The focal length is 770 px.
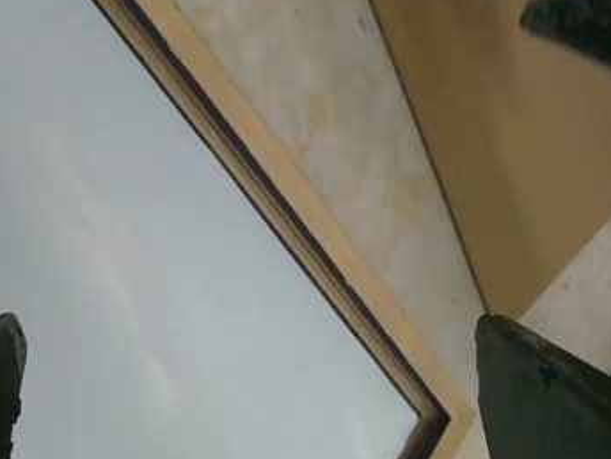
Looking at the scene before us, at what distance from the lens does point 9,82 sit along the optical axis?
279mm

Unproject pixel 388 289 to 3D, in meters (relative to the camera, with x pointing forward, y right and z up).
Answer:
(0.412, 0.043, -0.032)

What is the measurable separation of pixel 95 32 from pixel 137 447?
16.9cm

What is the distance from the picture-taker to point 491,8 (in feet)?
1.561

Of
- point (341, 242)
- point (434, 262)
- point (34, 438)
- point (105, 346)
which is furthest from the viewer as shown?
point (434, 262)

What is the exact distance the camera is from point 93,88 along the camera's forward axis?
30.1 centimetres

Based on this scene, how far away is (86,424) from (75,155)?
106 mm

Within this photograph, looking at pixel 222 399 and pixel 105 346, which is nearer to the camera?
pixel 105 346

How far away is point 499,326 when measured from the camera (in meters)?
0.141

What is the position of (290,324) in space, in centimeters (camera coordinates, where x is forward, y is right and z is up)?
(36.6, -0.8, -4.5)

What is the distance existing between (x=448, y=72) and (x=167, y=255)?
0.697 ft

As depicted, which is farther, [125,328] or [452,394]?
[452,394]

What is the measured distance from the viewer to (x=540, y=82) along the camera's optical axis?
0.508m

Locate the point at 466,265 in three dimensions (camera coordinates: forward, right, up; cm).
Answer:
(45.5, 9.3, -2.1)

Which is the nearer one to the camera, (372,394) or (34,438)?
(34,438)

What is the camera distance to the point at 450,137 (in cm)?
44.7

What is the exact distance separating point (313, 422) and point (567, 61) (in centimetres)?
31.1

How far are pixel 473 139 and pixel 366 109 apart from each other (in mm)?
88

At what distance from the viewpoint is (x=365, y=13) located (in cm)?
40.6

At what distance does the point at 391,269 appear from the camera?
0.413m

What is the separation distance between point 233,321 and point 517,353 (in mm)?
227

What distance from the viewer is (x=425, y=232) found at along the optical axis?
0.432 meters

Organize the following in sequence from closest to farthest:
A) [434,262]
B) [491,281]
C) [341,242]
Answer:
[341,242] → [434,262] → [491,281]
